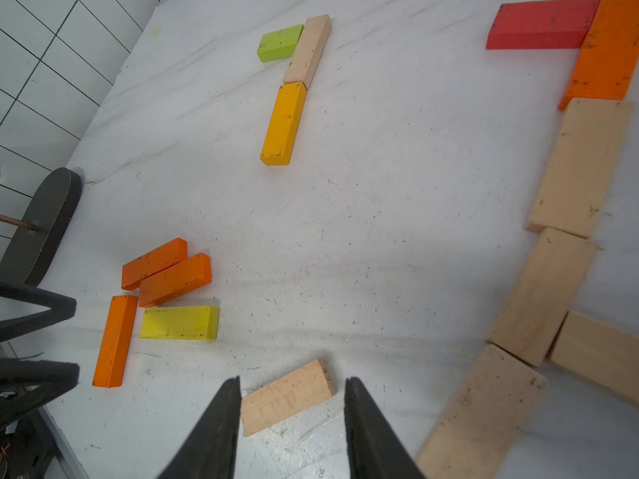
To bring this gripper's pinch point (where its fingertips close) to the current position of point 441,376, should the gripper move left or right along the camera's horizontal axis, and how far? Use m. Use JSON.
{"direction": "right", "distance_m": 0.087}

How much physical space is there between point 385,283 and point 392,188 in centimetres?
7.7

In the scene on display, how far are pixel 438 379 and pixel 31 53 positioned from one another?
0.75 meters

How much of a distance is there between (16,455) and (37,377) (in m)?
0.28

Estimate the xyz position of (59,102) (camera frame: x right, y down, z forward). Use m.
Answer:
(-0.507, -0.249, 0.471)

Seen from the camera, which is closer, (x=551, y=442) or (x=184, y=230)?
(x=551, y=442)

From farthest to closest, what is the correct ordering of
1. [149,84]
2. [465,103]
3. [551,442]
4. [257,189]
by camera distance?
1. [149,84]
2. [257,189]
3. [465,103]
4. [551,442]

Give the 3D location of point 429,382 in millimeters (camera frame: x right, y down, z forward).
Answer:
(71, 87, 184)

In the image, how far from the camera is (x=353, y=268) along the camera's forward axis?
22.5 centimetres

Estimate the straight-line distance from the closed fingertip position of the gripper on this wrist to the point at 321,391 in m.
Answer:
0.11

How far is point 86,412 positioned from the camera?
10.47 inches

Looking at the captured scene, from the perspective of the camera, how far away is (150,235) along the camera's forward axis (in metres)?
0.32

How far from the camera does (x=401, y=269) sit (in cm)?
21.3

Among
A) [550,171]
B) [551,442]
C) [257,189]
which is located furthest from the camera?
[257,189]

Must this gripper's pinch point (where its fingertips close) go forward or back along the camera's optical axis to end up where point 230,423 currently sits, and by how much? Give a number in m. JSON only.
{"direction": "back", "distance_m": 0.019}

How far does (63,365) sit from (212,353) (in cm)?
11.2

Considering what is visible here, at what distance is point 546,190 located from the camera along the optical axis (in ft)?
0.62

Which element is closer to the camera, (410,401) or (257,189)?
(410,401)

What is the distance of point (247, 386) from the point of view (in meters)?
0.22

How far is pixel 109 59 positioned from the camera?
525mm

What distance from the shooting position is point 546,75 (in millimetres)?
227

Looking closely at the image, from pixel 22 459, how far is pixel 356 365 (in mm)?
389

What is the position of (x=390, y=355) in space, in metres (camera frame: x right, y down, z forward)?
(0.049, 0.076, 0.196)

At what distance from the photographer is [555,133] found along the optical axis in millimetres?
212

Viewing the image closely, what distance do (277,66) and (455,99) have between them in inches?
8.61

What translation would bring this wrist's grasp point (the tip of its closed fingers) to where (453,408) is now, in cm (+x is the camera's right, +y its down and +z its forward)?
(8.6, 4.0, 7.0)
